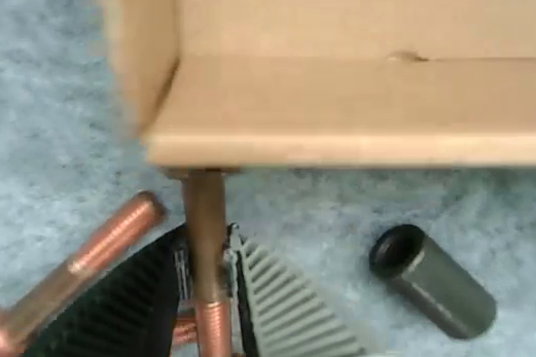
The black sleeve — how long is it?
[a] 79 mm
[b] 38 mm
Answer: [b] 38 mm
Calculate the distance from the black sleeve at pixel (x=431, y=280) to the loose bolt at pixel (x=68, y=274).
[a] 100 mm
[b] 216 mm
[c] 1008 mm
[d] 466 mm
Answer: [a] 100 mm
